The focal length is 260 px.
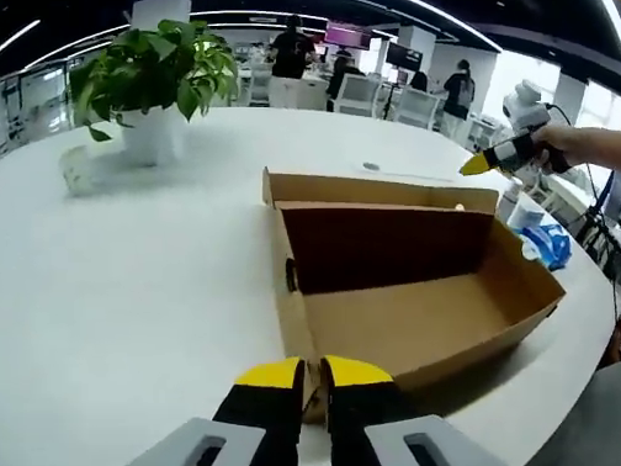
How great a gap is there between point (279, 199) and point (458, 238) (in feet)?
0.821

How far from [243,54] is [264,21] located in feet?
3.802

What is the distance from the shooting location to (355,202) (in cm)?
40.2

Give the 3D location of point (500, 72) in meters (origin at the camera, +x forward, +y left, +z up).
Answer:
(3.628, -4.020, 3.499)

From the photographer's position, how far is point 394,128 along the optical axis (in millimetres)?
978

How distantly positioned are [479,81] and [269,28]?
5132mm

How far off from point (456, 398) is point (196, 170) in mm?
525

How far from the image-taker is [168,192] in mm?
385

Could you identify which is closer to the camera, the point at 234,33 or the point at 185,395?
the point at 185,395

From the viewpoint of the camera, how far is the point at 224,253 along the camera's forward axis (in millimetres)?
295

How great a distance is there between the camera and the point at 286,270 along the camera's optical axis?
0.176 m

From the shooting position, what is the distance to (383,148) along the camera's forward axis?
710 millimetres

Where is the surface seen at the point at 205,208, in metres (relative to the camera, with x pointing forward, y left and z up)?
(0.361, 0.155, 0.036)

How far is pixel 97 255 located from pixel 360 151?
0.617 m

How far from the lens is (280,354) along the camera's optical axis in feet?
0.680

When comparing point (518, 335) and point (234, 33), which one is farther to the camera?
point (234, 33)

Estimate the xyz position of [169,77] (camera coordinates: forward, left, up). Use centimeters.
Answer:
(32.9, 23.4, 26.0)

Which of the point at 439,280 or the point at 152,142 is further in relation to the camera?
the point at 152,142

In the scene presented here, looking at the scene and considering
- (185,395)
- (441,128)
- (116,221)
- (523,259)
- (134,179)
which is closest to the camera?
(185,395)

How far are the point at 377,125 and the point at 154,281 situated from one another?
0.985 m

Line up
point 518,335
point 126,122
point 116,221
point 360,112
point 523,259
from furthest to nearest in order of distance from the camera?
point 360,112 > point 126,122 > point 116,221 > point 523,259 > point 518,335

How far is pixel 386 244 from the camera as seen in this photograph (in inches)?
10.48

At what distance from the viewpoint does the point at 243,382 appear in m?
0.082
